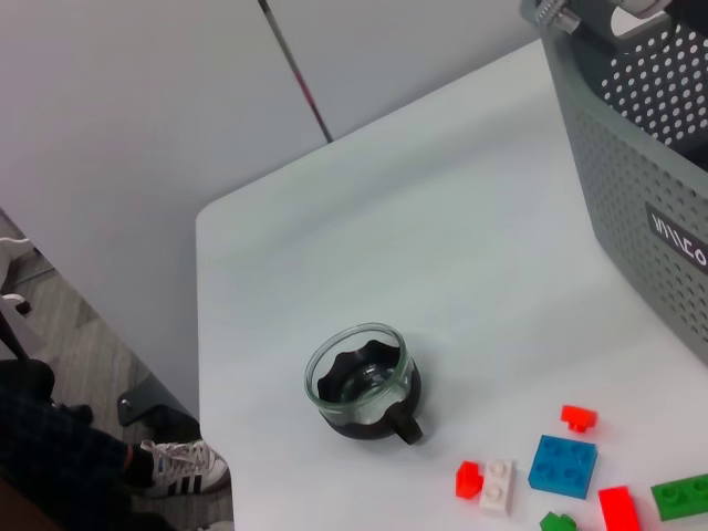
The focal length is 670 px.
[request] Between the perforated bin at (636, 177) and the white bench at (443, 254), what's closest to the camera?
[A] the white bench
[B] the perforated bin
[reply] [B] the perforated bin
